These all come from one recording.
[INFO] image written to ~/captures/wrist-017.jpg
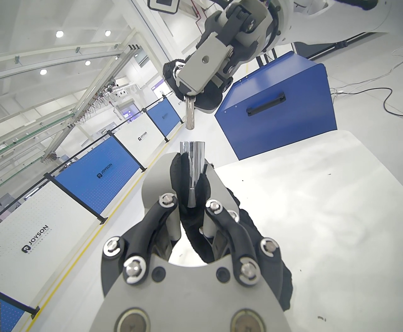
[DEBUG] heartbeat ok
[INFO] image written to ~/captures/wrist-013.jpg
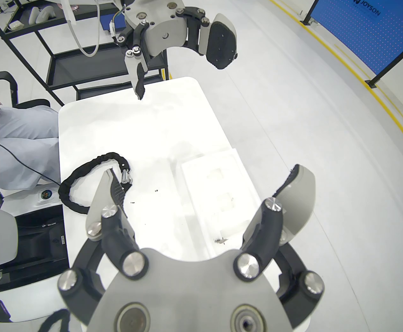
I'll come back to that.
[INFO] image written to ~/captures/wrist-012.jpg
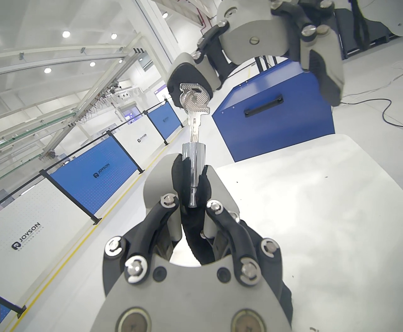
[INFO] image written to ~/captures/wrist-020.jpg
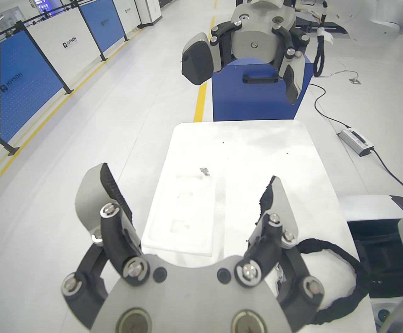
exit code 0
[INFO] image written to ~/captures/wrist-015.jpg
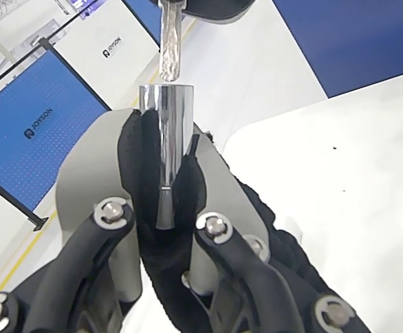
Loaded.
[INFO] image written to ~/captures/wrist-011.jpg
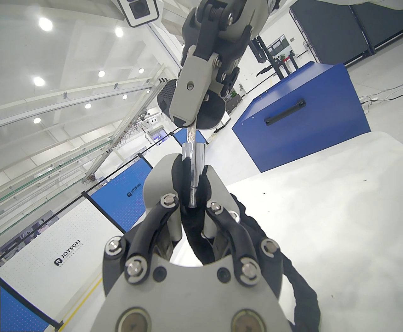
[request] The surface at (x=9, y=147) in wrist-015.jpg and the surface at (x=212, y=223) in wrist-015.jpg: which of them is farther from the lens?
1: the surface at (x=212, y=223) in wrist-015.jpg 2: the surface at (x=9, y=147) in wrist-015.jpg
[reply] 2
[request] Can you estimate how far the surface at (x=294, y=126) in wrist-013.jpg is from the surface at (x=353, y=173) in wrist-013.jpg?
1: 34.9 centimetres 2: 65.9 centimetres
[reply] 2
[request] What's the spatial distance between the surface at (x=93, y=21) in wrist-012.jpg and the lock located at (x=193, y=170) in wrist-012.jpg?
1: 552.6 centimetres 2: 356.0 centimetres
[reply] 1
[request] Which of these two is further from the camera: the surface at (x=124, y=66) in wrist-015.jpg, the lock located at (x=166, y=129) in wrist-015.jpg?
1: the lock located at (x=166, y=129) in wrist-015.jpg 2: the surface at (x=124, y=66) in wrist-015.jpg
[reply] 2
